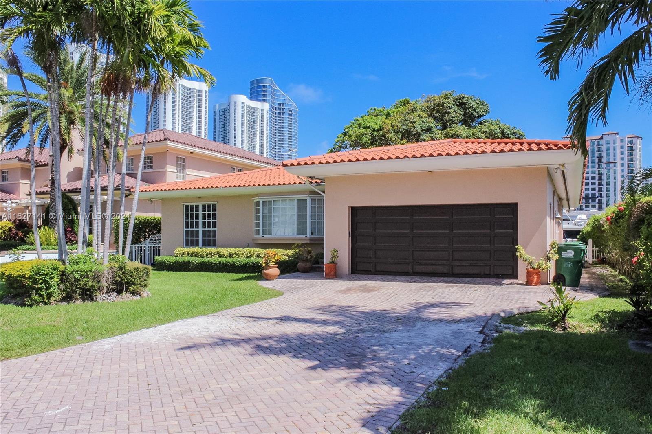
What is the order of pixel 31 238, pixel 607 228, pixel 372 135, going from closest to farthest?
pixel 607 228, pixel 31 238, pixel 372 135

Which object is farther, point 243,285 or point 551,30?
point 243,285

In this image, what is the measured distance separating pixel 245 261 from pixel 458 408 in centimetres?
1287

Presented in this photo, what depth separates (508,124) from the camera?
2828 centimetres

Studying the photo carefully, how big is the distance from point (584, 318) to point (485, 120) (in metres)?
23.6

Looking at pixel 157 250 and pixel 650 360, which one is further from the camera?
pixel 157 250

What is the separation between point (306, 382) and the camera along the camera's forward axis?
477 centimetres

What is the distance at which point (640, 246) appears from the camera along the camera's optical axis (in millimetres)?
5906

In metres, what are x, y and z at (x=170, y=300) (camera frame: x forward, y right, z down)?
(9.99, -3.50, 1.89)

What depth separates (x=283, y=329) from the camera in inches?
283

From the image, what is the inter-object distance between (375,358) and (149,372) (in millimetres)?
2698

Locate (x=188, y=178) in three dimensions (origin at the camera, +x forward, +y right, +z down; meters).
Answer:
(26.92, -8.35, -2.34)

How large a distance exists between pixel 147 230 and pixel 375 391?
2150cm

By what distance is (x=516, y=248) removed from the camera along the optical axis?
12.2 meters

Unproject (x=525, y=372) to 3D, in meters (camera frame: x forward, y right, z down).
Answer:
(4.79, 2.16, 1.69)

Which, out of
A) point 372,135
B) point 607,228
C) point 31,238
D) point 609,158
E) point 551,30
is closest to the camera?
point 551,30

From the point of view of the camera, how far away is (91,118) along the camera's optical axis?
10617 mm

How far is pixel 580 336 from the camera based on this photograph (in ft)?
20.3

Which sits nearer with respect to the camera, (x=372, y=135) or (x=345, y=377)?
(x=345, y=377)

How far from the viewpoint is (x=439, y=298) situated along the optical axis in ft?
32.1

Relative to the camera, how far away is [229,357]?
570 centimetres

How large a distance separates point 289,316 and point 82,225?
5650 millimetres

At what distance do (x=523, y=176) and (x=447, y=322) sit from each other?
6305 mm
